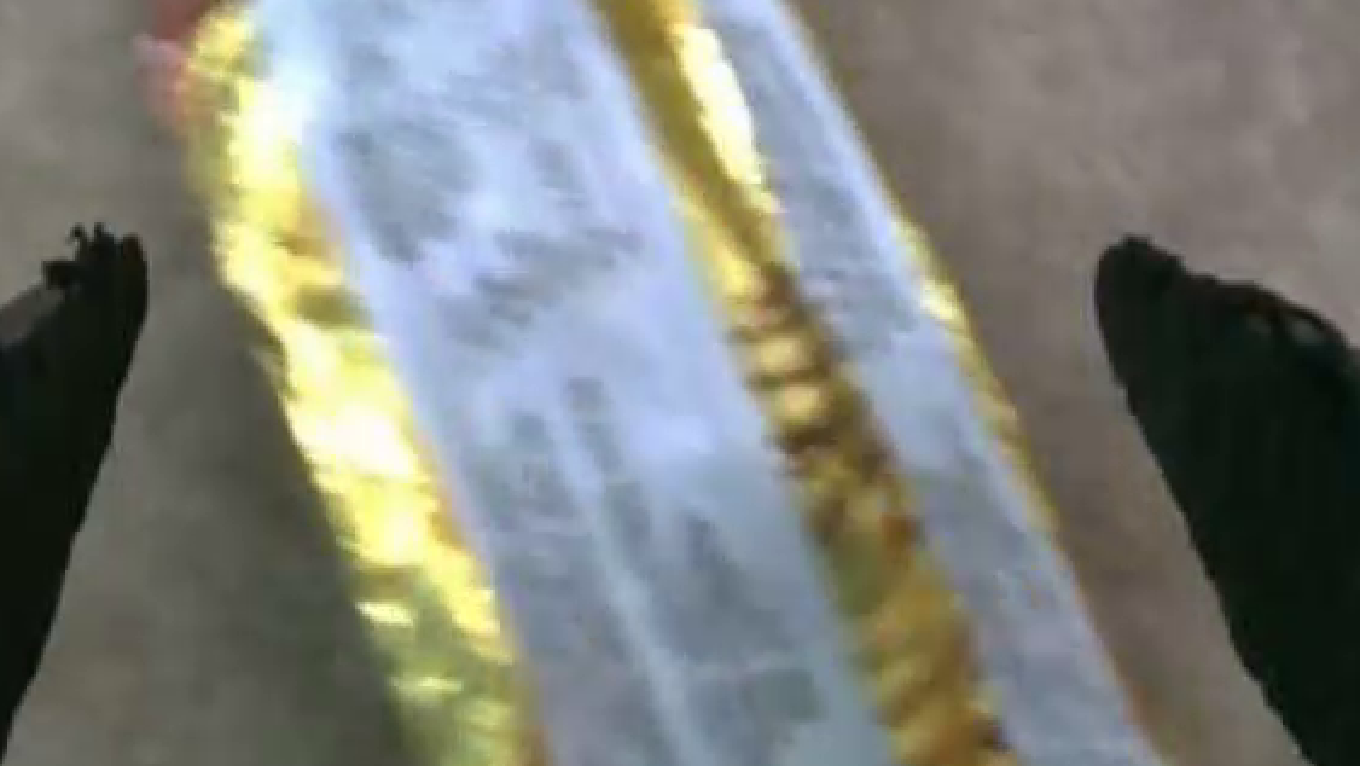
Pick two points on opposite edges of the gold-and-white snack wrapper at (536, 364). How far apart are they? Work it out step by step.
Physical size ≈ 6.5 cm
Opposite edges: (310, 470), (890, 199)
Apparent size = √((890 - 310)² + (470 - 199)²) = 640 px
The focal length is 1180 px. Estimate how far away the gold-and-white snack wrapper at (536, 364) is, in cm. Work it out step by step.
Distance = focal length · physical size / apparent size = 1180 · 6.5 / 640 = 12.0 cm
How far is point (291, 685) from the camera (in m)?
0.13
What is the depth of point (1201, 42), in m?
0.14
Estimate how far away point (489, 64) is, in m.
0.12
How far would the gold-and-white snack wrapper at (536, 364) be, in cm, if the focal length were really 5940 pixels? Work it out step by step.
Distance = focal length · physical size / apparent size = 5940 · 6.5 / 640 = 60.3 cm
